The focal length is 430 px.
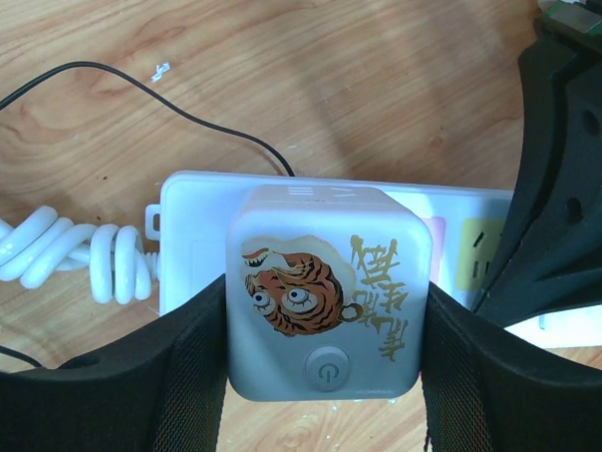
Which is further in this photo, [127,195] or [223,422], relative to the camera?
[223,422]

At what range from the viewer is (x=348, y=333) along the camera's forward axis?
0.113 m

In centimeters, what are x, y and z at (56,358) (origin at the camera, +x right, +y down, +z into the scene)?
(-10.4, 5.7, 18.9)

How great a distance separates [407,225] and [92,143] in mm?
142

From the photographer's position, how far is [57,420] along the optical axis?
5.3 cm

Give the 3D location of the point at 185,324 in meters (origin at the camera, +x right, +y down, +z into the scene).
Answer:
(-0.026, 0.023, 0.101)

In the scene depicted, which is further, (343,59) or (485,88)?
(485,88)

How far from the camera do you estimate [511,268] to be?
0.166 meters

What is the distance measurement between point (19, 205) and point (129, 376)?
0.145m

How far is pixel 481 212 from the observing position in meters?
0.189

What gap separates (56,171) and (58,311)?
0.059m

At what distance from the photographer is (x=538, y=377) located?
0.207ft

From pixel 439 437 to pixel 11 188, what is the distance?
0.182 metres

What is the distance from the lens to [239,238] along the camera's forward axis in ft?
0.357

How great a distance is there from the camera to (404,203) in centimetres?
18.2

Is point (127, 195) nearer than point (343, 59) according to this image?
Yes

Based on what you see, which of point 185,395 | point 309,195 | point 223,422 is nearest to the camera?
point 185,395

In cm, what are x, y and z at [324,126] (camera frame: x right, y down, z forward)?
(1.2, -5.0, 21.5)

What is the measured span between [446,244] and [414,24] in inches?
4.73

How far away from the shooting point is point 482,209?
0.620ft

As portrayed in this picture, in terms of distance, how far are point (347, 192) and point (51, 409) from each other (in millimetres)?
100

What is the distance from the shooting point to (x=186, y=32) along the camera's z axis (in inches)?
7.59

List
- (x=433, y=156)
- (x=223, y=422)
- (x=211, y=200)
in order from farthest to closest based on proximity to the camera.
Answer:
(x=433, y=156), (x=223, y=422), (x=211, y=200)
